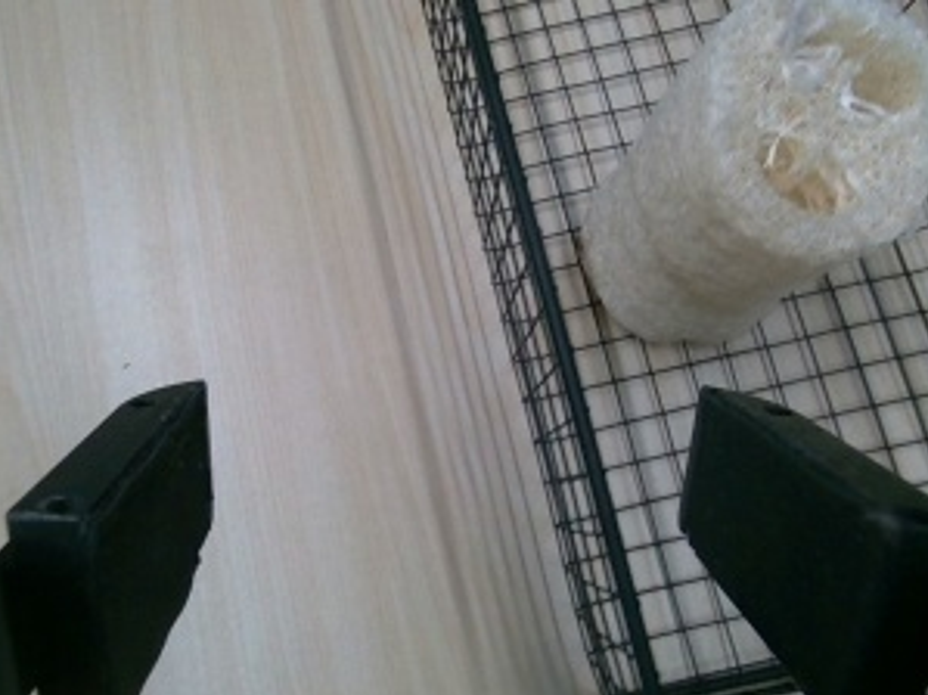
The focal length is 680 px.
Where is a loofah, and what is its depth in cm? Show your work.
Location: (761, 172)
Edge pixels: (664, 94), (870, 254)
Size in the image = sqrt((870 - 664)**2 + (254 - 94)**2) = 261 px
Real size ~ 5.8 cm
Depth = focal length * real size / size in the image = 680 * 5.8 / 261 = 15.1 cm
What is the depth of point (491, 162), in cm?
23.6
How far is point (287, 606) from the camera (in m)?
0.212
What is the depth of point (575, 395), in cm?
13.9
